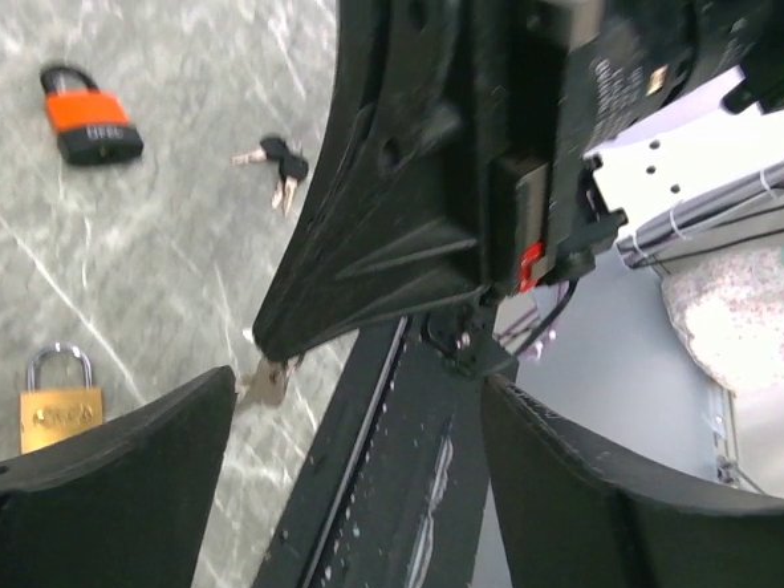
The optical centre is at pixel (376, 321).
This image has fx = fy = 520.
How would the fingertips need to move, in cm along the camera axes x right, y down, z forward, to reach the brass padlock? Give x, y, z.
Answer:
(-15.5, 2.9, 10.8)
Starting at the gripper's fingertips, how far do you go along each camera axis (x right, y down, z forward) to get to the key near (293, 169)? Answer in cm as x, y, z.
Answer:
(-6.0, -13.9, 26.4)
